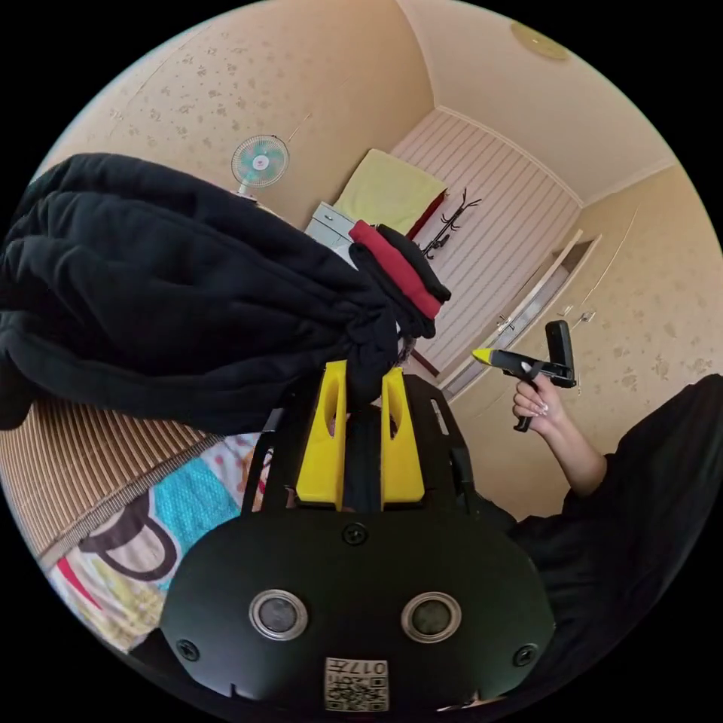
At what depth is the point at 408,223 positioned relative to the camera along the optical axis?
192.6 centimetres

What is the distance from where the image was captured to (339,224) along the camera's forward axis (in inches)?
77.42

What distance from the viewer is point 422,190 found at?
5.670 feet

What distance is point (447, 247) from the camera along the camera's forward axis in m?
2.092

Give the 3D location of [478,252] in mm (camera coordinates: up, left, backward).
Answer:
(1336, -1305, -2007)

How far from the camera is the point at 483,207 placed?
5.836 ft

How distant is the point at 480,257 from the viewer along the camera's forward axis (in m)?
2.020

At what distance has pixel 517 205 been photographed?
5.335 ft

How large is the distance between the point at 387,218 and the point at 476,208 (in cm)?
106.0

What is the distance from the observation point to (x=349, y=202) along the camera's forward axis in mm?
2003

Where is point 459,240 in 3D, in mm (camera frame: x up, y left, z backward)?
(1473, -1082, -2026)

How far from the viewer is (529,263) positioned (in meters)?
1.838

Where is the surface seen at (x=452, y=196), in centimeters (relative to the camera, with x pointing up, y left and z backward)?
(198.7, -101.3, -184.0)
